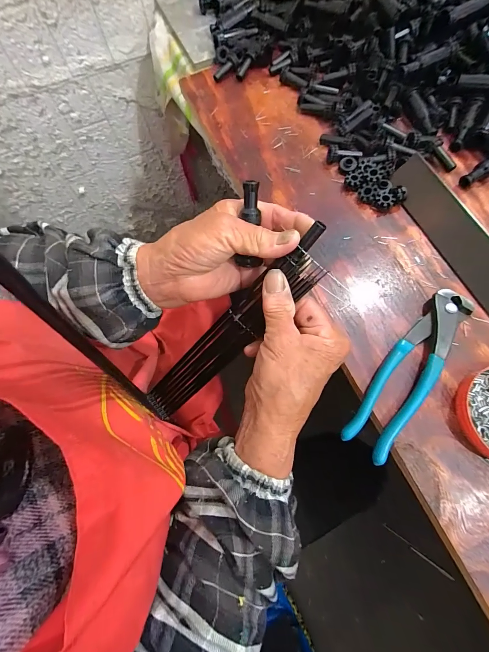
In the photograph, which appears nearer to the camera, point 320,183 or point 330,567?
point 320,183

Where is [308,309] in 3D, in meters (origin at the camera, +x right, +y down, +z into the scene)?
(0.051, -0.013, 0.238)

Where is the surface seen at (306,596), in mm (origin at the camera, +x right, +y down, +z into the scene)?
(193, 843, 938)

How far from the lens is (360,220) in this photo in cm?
32.0

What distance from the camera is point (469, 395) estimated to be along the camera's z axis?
0.826 feet

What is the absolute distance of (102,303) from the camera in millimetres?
238

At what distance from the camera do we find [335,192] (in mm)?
336

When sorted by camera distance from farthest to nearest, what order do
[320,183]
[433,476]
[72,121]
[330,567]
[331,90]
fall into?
[330,567], [72,121], [331,90], [320,183], [433,476]

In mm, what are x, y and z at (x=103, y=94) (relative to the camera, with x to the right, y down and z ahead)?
(-278, -459, 596)

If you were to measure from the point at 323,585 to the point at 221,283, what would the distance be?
1.119 m

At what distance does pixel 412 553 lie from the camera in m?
0.911

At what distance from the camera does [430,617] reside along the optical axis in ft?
2.736

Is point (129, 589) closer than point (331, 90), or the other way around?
point (129, 589)

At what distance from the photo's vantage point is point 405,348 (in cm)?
26.2

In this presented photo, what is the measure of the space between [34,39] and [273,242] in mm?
606

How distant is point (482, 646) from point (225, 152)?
4.176ft

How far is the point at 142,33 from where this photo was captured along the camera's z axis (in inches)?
21.19

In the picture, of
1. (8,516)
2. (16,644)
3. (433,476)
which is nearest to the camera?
(16,644)

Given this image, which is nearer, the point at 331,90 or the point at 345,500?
the point at 331,90

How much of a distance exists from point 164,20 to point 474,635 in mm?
1521

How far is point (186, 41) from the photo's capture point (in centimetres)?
46.1

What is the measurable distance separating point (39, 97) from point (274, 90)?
463mm

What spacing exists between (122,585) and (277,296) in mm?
196
